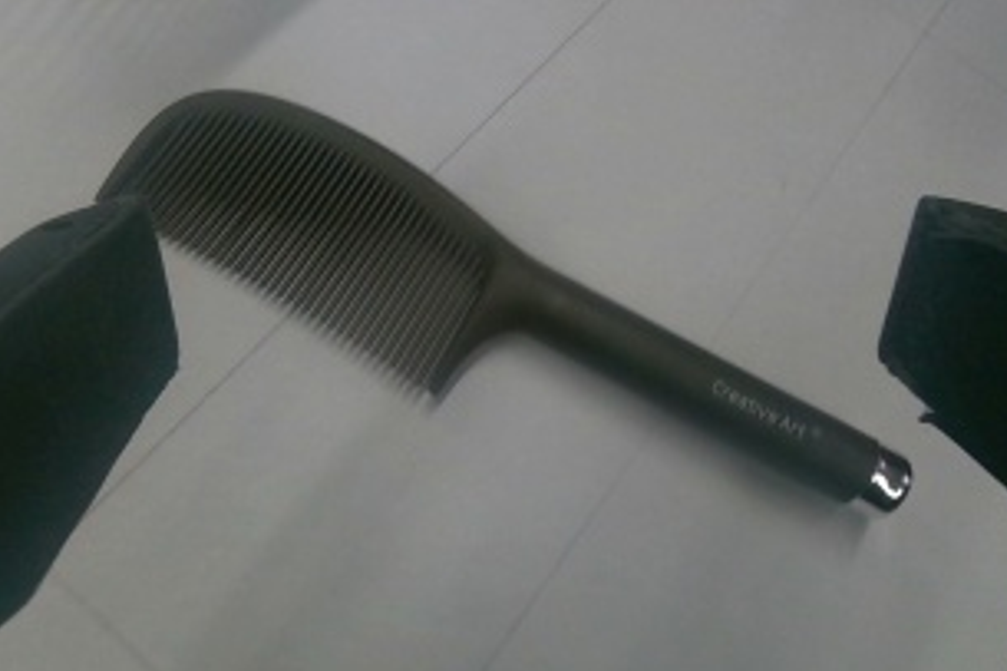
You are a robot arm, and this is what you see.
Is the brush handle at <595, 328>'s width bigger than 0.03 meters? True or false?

false

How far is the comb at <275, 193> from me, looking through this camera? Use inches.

I'd say 7.6 inches.

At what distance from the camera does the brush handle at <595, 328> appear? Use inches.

Its depth is about 7.1 inches.

